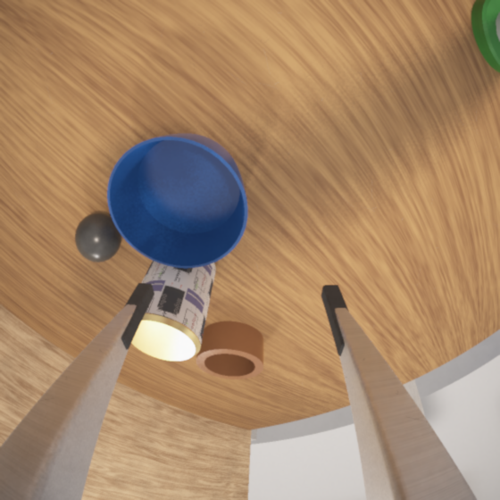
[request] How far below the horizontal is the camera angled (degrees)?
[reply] 53
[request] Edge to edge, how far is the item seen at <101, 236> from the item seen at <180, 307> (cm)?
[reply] 4.0
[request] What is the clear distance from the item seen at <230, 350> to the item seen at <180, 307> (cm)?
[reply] 7.6
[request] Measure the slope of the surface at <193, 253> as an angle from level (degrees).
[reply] 81
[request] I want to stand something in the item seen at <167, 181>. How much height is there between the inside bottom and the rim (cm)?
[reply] 4.4
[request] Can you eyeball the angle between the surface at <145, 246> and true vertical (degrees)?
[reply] 7
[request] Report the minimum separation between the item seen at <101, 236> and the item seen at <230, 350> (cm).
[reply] 17.5
